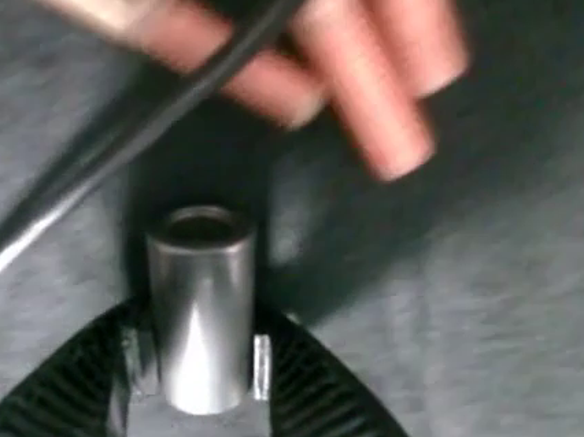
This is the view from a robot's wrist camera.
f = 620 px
The breadth of the grey metal sleeve at (203, 310) is about 1.9 cm.
The overall length of the grey metal sleeve at (203, 310) works out to 4.0 cm.
The bolts at (246, 76) appears at a camera distance of 10.4 cm.
